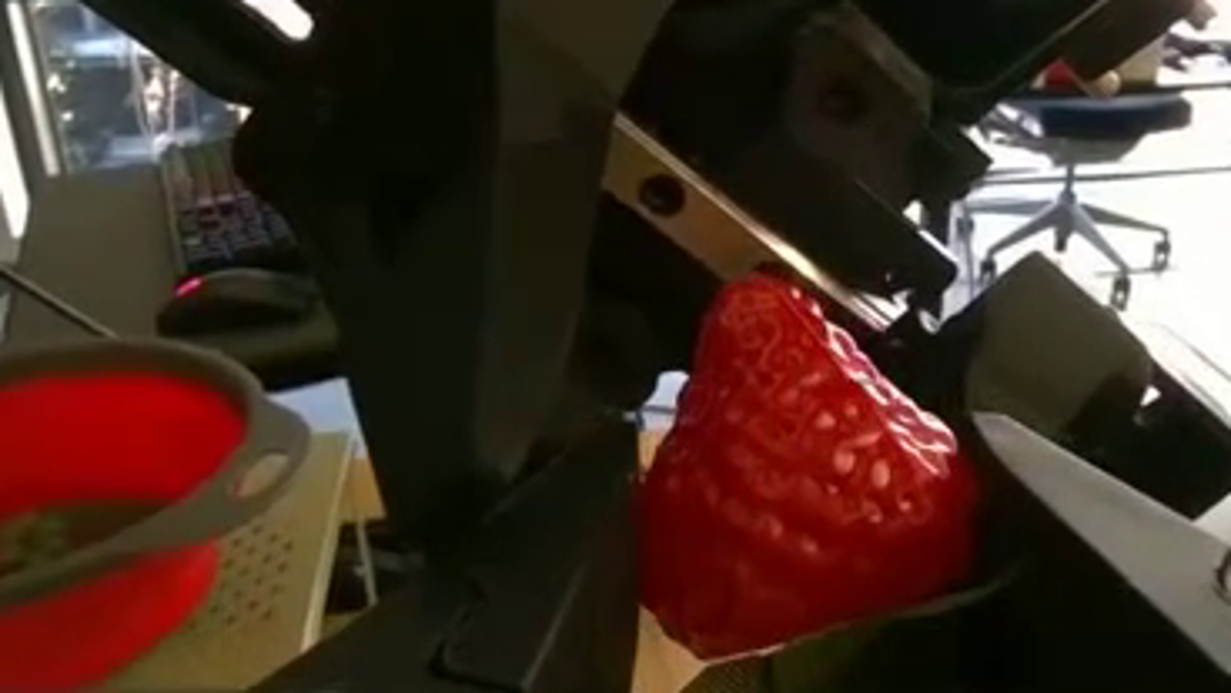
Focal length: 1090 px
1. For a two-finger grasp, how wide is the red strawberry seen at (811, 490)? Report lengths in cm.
3 cm
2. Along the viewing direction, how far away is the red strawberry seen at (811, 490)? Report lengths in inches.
3 in
